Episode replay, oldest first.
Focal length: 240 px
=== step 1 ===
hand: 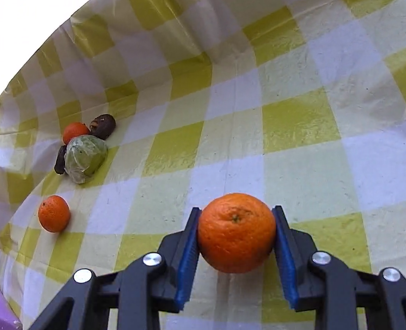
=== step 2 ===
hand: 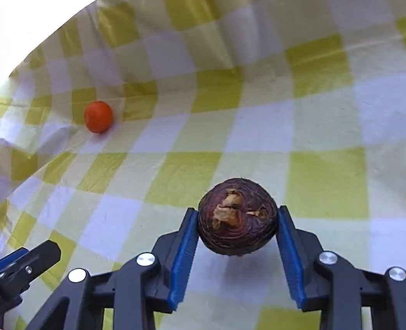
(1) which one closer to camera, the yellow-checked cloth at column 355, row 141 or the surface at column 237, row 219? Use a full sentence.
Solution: Of the yellow-checked cloth at column 355, row 141 and the surface at column 237, row 219, the camera is closer to the surface at column 237, row 219.
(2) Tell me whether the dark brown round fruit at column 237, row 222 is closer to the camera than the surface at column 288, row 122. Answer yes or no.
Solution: Yes.
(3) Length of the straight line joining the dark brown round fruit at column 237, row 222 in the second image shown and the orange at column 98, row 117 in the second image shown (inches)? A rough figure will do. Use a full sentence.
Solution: The segment joining the dark brown round fruit at column 237, row 222 in the second image shown and the orange at column 98, row 117 in the second image shown has a length of 10 inches.
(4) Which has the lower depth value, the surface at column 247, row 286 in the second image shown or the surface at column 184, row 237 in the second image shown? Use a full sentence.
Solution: Of the surface at column 247, row 286 in the second image shown and the surface at column 184, row 237 in the second image shown, nearest the camera position is the surface at column 184, row 237 in the second image shown.
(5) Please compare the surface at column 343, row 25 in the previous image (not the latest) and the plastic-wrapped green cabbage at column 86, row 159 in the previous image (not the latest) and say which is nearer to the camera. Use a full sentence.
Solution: Between the surface at column 343, row 25 in the previous image (not the latest) and the plastic-wrapped green cabbage at column 86, row 159 in the previous image (not the latest), the one closer to the camera is the surface at column 343, row 25 in the previous image (not the latest).
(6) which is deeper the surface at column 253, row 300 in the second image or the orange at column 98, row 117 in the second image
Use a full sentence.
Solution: Comparing the surface at column 253, row 300 in the second image with the orange at column 98, row 117 in the second image, the object at greater depth is the orange at column 98, row 117 in the second image.
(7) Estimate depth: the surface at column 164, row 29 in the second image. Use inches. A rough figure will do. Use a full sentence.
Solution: The estimated depth of the surface at column 164, row 29 in the second image from the camera is 9 inches.
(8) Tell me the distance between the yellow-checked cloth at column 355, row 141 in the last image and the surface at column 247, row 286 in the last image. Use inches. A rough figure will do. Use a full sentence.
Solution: The surface at column 247, row 286 in the last image lies at a distance from the yellow-checked cloth at column 355, row 141 in the last image of about 5 inches.
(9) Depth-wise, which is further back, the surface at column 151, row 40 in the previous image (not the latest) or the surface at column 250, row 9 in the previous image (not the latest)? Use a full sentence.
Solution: As for the surface at column 151, row 40 in the previous image (not the latest) and the surface at column 250, row 9 in the previous image (not the latest), the farther away is the surface at column 151, row 40 in the previous image (not the latest).
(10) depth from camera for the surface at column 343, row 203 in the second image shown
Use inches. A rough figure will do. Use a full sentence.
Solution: Looking through the camera, the surface at column 343, row 203 in the second image shown is about 5 inches away.
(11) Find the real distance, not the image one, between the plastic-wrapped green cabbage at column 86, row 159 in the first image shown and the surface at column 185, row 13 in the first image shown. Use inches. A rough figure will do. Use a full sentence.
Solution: The actual distance between the plastic-wrapped green cabbage at column 86, row 159 in the first image shown and the surface at column 185, row 13 in the first image shown is close to 8 inches.
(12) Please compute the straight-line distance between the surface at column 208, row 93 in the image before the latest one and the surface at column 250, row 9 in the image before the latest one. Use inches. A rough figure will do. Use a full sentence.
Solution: The vector from the surface at column 208, row 93 in the image before the latest one to the surface at column 250, row 9 in the image before the latest one has a length of 4 inches.
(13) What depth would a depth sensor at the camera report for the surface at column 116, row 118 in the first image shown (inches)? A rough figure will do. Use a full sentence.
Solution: The estimated depth of the surface at column 116, row 118 in the first image shown from the camera is 13 inches.
